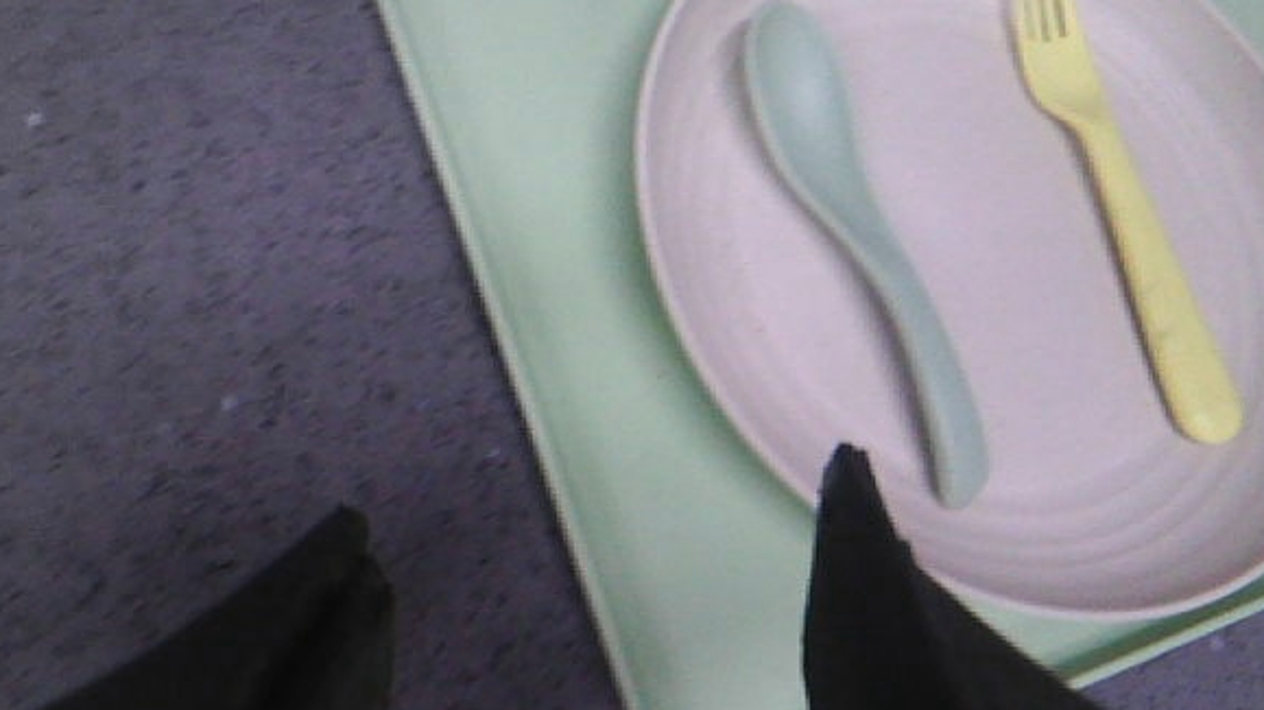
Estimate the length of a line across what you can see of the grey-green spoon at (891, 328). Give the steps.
Actual size ≈ 15.2 cm
Edges: (762, 7), (963, 505)
Size in the image = sqrt((963 - 762)^2 + (505 - 7)^2) = 537 px
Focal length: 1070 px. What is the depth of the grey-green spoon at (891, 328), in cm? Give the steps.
Distance from the camera = focal length * actual size / size in the image = 1070 * 15.2 / 537 = 30.3 cm
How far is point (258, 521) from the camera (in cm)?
25.3
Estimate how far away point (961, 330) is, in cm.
31.5
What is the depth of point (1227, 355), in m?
0.338
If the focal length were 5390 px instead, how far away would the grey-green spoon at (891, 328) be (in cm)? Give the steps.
Distance from the camera = focal length * actual size / size in the image = 5390 * 15.2 / 537 = 152.6 cm
